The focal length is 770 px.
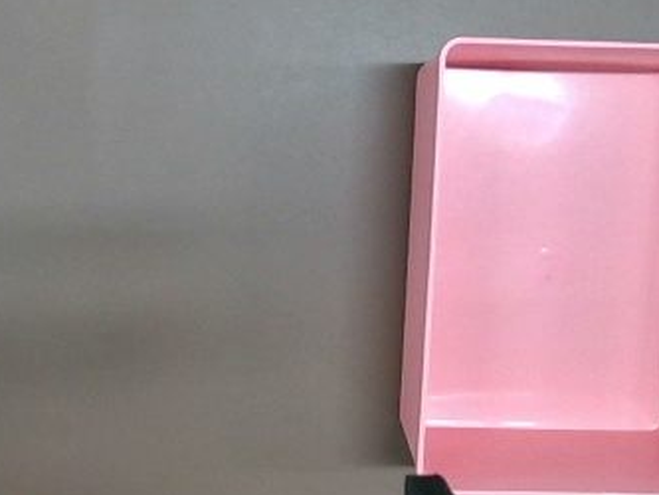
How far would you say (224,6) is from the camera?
23.01 inches

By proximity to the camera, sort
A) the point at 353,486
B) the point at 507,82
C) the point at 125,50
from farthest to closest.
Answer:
the point at 353,486 → the point at 507,82 → the point at 125,50

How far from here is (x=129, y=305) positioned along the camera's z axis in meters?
0.615

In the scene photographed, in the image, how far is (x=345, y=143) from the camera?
61.4 centimetres

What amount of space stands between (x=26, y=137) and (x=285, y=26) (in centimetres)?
22.4

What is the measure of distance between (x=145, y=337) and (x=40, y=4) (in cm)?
27.9

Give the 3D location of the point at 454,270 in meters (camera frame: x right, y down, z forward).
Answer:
(0.099, 0.018, 0.640)

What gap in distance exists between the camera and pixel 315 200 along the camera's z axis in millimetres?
619

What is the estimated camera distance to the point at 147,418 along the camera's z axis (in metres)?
0.632

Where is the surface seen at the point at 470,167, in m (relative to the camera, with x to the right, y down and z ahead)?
(0.110, -0.064, 0.627)

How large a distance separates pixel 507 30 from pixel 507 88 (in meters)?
0.045

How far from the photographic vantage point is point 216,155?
603 millimetres

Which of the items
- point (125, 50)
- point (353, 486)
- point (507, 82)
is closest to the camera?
point (125, 50)

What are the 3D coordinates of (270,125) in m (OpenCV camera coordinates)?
(-0.048, -0.097, 0.604)

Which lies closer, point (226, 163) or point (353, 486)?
point (226, 163)

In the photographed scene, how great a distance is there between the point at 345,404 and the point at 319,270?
0.116 m

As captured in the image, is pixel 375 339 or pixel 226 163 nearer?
pixel 226 163

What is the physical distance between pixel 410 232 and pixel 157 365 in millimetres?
233

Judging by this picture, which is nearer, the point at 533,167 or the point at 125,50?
the point at 125,50

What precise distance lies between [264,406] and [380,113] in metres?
0.258

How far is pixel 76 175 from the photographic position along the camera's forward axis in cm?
59.2

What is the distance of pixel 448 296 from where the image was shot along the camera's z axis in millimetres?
643

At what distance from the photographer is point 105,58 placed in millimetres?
579
